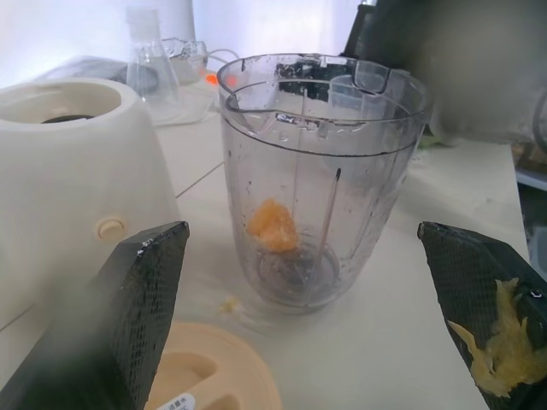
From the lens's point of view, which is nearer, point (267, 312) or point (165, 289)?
point (165, 289)

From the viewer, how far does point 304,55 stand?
243mm

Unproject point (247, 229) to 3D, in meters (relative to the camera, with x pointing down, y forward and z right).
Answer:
(0.017, 0.237, -0.017)

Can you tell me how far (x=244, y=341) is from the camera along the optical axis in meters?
0.25

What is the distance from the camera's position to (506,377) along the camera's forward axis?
62 millimetres

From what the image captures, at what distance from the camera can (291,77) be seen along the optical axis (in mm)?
249

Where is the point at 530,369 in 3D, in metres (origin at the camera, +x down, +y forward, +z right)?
(0.029, 0.058, 0.045)

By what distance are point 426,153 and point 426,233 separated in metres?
0.47

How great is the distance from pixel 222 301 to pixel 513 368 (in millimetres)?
237

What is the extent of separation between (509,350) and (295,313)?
21.9cm

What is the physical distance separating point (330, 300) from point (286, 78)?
0.591 feet

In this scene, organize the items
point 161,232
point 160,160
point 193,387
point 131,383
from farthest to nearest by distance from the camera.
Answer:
point 160,160 → point 193,387 → point 161,232 → point 131,383

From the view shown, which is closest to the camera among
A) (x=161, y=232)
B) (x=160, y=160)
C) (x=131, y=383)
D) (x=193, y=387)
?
(x=131, y=383)

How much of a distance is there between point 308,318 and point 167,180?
15.9 cm

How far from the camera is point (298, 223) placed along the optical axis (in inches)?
8.44

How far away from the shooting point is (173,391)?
207mm

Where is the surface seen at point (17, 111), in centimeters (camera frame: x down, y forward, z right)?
(-6.5, 23.0, -17.5)

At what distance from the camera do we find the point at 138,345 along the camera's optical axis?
0.210 ft

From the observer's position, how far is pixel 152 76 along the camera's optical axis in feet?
1.88

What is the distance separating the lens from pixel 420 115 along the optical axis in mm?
171

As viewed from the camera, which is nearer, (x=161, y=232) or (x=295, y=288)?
(x=161, y=232)

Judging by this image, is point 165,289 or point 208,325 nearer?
point 165,289

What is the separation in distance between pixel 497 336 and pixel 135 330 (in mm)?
70
